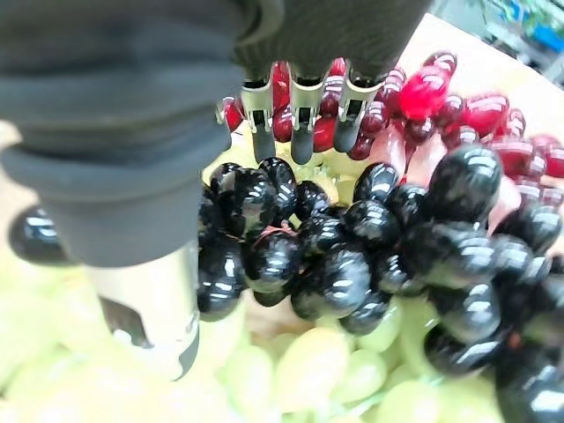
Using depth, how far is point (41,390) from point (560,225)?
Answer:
Point (41,390) and point (560,225) are 7.9in apart.
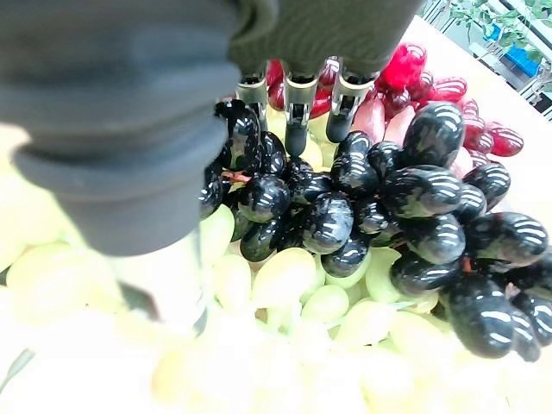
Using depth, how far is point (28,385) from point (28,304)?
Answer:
Point (28,385) and point (28,304) are 2.1in apart.
